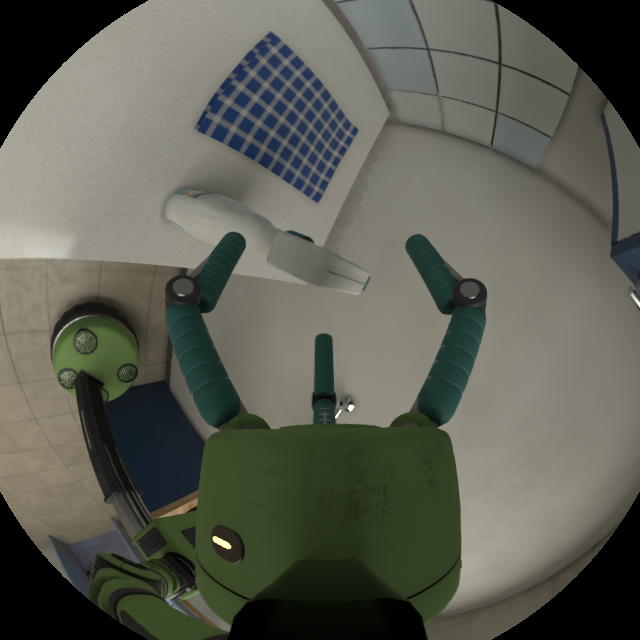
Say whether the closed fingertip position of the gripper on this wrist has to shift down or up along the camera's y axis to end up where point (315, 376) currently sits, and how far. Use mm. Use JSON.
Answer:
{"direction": "down", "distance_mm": 62}

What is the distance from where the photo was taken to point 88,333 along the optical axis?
1.917 feet

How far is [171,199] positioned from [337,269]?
0.245m

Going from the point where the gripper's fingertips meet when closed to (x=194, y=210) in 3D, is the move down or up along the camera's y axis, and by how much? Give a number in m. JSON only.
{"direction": "up", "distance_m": 0.086}

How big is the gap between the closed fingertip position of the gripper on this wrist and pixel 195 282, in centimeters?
7.6

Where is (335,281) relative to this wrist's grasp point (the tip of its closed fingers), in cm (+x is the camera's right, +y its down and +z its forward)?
(0.7, -0.3, 1.9)

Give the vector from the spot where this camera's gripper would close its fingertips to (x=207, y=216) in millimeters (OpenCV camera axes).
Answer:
(-111, -76, 47)

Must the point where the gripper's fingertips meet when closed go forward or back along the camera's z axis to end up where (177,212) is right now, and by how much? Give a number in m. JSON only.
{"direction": "forward", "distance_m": 0.062}

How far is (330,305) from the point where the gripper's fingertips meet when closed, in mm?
503

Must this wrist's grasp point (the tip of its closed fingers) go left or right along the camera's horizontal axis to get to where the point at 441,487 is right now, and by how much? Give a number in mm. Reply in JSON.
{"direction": "right", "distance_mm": 22}

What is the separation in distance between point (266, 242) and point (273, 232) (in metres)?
0.010

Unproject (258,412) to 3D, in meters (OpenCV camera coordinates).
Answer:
(-0.250, 0.376, 0.812)

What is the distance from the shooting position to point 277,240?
5.19 inches

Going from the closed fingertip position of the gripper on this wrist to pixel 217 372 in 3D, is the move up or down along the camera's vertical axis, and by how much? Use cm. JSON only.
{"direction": "down", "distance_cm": 3.9}

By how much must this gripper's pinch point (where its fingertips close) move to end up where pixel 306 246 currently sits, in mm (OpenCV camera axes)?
(-11, -21, -1)

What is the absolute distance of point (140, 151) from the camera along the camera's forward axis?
0.477 feet

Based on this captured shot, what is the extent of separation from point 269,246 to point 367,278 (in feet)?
0.288

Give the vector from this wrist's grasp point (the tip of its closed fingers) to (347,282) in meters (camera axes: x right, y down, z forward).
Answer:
(0.017, -0.005, 0.033)

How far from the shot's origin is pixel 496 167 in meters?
0.351

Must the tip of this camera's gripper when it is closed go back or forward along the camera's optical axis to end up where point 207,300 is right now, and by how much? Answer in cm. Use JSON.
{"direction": "back", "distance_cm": 5.4}
